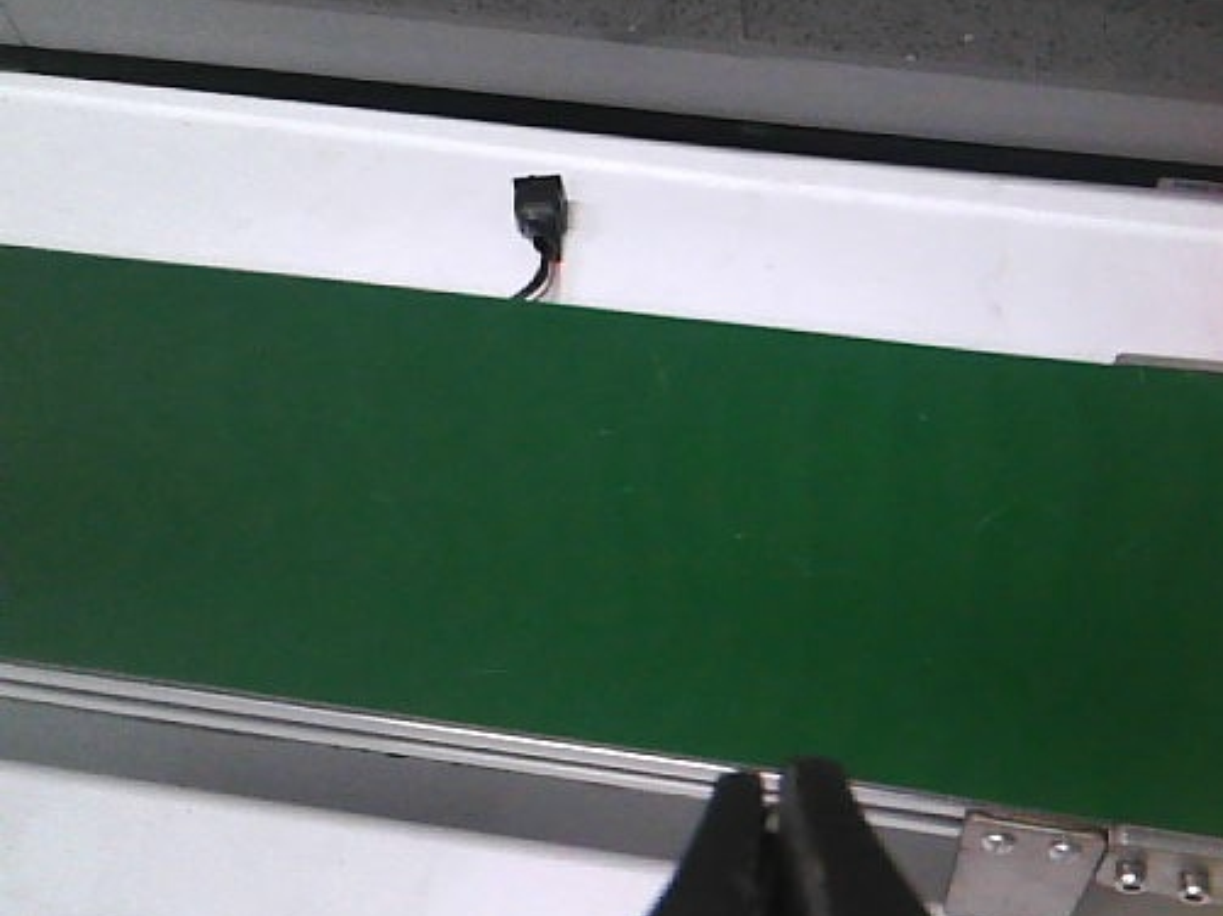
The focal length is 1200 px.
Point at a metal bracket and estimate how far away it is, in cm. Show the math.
Pixel: (1026, 870)
Endpoints: (955, 857), (1092, 881)
Size in the image = √((1092 - 955)² + (881 - 857)²) = 139 px
True size ≈ 3.3 cm
Depth = focal length · true size / size in the image = 1200 · 3.3 / 139 = 28.5 cm
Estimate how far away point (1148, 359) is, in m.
0.364
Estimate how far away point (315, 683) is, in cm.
30.4
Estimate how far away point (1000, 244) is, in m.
0.493
